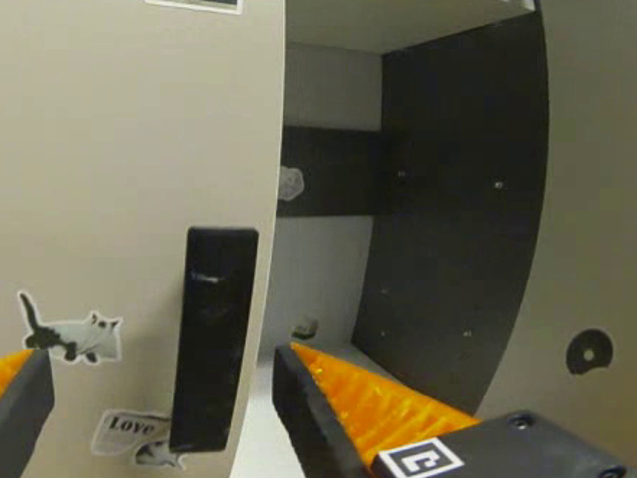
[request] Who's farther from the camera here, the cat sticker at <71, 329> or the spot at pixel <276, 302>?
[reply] the spot at pixel <276, 302>
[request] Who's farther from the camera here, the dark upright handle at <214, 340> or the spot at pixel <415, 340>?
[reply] the spot at pixel <415, 340>
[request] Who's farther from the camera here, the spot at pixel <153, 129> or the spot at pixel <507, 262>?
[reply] the spot at pixel <507, 262>
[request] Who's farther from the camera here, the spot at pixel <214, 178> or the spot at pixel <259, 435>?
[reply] the spot at pixel <259, 435>
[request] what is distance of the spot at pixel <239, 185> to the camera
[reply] approx. 22.0 cm
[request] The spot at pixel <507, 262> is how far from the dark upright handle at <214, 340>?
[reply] approx. 29.1 cm
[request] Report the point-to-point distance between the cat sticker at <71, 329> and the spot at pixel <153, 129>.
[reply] approx. 12.3 cm
